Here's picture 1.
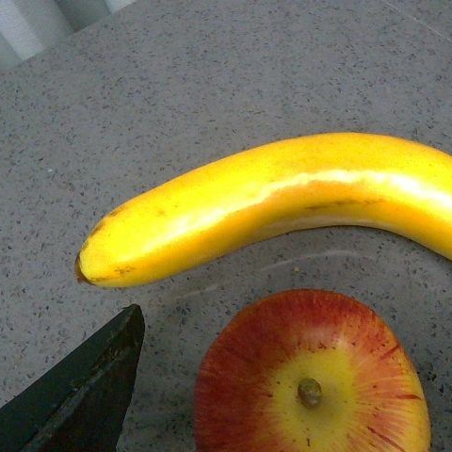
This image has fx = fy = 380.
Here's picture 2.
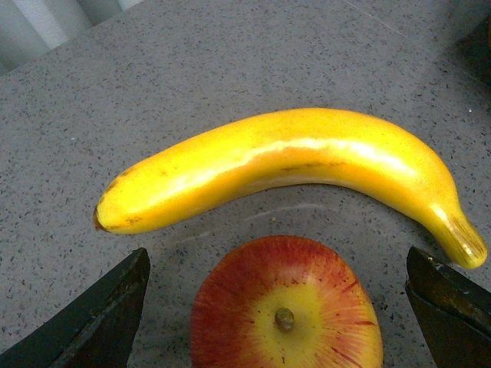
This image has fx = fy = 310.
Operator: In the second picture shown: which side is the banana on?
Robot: right
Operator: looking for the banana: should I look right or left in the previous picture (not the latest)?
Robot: right
